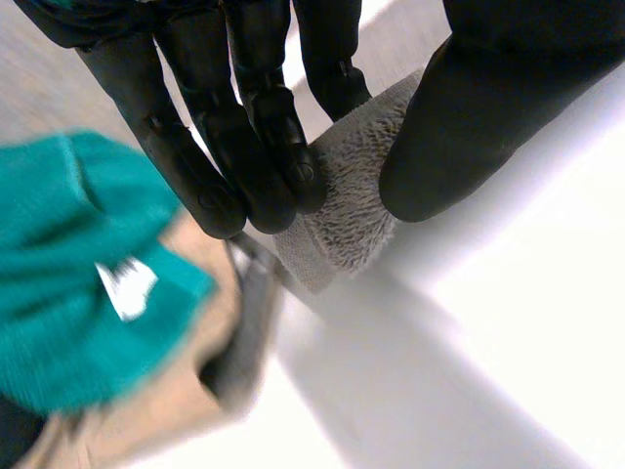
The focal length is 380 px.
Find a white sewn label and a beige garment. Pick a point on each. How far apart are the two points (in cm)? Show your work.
White sewn label: pixel (129, 283), depth ≈ 29.3 cm
Beige garment: pixel (170, 405), depth ≈ 20.3 cm
Offset across the image ≈ 8.5 cm
Depth offset = 29.3 − 20.3 = 9.0 cm
Total distance = √(offset across the image² + depth offset²) = √(8.5² + 9.0²) = 12.4 cm
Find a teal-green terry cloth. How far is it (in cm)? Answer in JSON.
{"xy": [85, 202], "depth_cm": 30.6}
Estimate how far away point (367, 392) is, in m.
0.191
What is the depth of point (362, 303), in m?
0.218
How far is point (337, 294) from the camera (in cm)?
23.0
